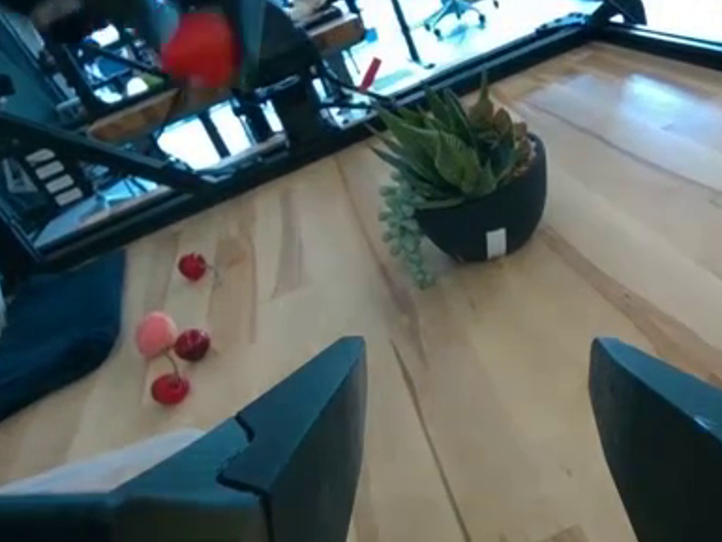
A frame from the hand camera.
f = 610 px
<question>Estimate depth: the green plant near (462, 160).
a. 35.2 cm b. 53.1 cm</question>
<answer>a</answer>
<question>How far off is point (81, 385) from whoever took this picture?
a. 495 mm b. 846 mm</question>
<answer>a</answer>
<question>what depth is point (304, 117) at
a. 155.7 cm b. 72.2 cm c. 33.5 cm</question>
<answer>b</answer>
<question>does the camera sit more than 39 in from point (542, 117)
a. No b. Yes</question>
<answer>a</answer>
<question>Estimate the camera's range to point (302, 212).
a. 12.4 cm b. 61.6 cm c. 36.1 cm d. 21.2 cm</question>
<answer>b</answer>
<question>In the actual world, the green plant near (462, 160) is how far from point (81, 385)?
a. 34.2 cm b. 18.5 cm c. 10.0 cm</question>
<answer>a</answer>
